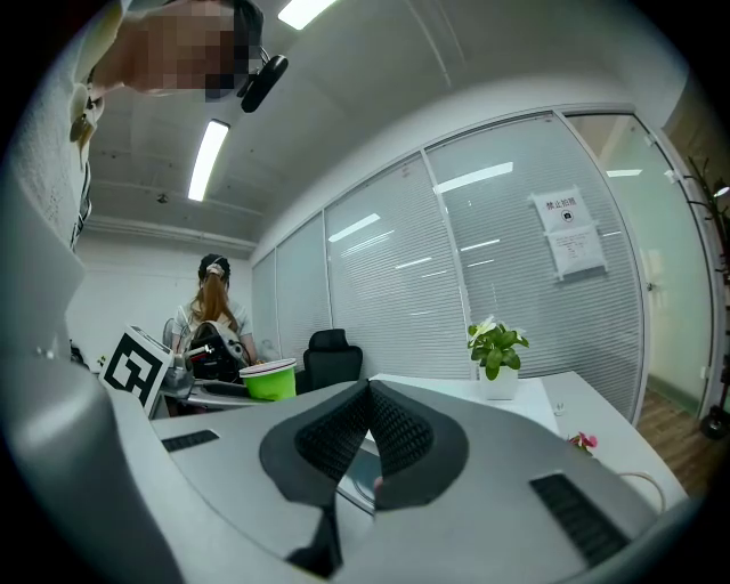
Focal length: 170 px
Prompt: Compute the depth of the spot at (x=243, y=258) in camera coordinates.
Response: Approximately 3.051 meters

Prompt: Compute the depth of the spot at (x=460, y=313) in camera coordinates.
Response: Approximately 0.964 meters

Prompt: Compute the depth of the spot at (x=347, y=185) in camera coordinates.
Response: Approximately 1.599 meters

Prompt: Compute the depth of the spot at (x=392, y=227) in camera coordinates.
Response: Approximately 1.273 meters

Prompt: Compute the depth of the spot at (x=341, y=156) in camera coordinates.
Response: Approximately 1.696 meters

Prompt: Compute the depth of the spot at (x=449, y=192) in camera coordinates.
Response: Approximately 1.014 meters

